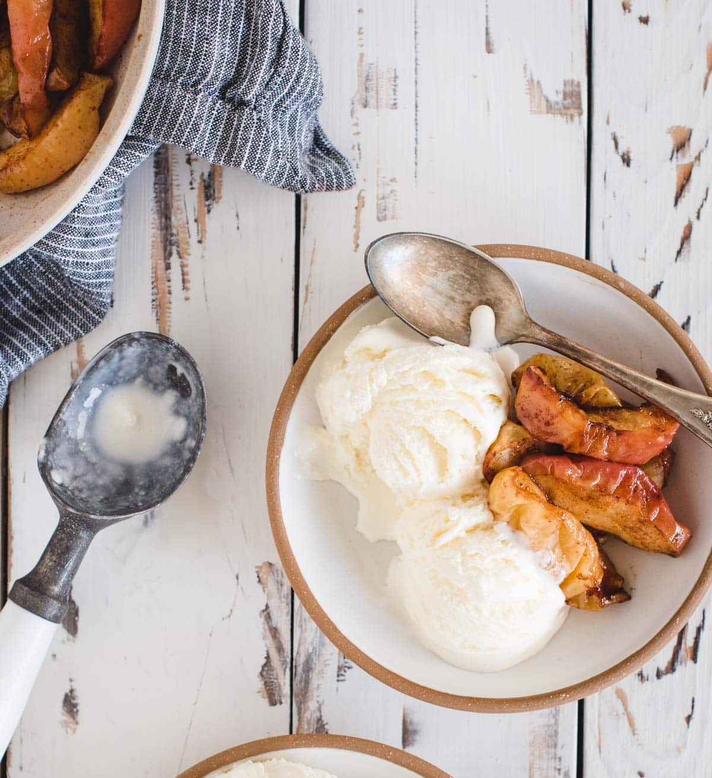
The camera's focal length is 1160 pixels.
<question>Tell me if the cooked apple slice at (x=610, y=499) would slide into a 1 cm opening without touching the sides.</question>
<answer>no</answer>
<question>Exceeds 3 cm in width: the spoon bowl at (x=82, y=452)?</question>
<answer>yes</answer>
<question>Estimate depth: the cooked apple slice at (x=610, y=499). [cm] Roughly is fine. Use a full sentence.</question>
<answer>The cooked apple slice at (x=610, y=499) appears at a camera distance of 40 cm.</answer>
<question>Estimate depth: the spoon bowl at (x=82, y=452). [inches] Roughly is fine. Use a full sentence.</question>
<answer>Looking through the camera, the spoon bowl at (x=82, y=452) is about 17 in away.</answer>
